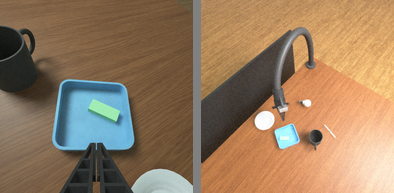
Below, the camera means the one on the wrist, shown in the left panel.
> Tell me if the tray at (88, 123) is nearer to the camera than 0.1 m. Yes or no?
no
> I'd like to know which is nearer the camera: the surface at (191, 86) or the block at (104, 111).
the block at (104, 111)
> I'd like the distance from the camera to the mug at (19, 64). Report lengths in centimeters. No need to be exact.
21 cm
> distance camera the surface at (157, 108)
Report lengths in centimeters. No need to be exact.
29 cm
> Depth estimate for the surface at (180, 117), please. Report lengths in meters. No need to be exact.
0.29 m
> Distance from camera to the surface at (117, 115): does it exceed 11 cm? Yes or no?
yes
